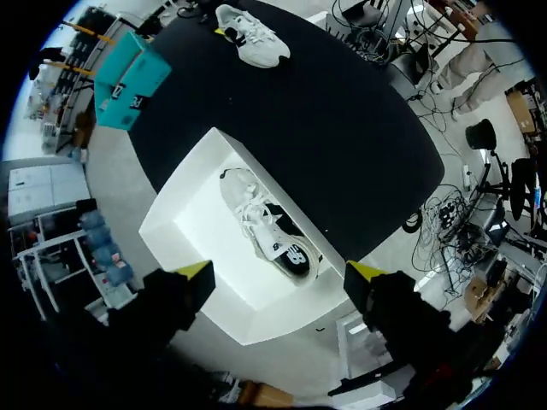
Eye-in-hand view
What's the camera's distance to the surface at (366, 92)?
34.3 cm.
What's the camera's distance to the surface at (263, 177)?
30.2 cm.
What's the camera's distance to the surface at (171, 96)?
42.2 cm.
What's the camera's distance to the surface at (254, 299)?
45.3 cm.
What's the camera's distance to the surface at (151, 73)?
35.1 cm.
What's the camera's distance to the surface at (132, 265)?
160.3 cm.
